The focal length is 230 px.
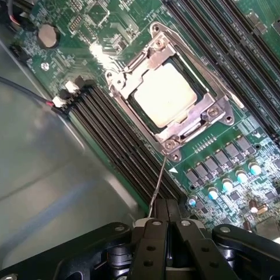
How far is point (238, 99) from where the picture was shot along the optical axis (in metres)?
0.176

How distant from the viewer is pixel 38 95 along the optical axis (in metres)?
0.218

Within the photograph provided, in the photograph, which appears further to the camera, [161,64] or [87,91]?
[87,91]

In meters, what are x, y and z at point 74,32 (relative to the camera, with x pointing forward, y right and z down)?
(0.210, -0.059, -0.097)

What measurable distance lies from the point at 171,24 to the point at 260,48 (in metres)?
0.070

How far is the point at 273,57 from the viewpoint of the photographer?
0.161 metres

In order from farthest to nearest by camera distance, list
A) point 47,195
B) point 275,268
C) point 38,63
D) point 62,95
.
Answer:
1. point 38,63
2. point 62,95
3. point 47,195
4. point 275,268

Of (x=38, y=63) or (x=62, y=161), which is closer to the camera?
(x=62, y=161)

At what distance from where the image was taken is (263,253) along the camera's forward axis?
3.23 inches

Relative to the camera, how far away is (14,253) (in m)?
0.127

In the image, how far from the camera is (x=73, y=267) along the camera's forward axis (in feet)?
0.272

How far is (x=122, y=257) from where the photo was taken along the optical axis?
0.099m

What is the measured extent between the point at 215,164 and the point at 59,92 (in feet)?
0.492

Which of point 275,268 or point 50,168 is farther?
point 50,168

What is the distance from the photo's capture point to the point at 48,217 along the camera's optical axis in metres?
0.156

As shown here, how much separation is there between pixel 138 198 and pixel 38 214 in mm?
103

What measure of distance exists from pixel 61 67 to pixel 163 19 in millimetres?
105

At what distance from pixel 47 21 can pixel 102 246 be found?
0.209 m

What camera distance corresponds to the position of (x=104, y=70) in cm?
20.9

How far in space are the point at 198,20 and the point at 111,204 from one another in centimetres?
17.0

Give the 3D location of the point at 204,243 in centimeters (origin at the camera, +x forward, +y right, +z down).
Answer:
(8.7, 2.5, 4.0)

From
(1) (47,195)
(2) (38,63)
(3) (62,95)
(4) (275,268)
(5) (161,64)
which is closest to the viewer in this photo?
(4) (275,268)

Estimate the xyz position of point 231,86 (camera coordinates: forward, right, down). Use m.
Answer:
(0.174, 0.071, -0.042)
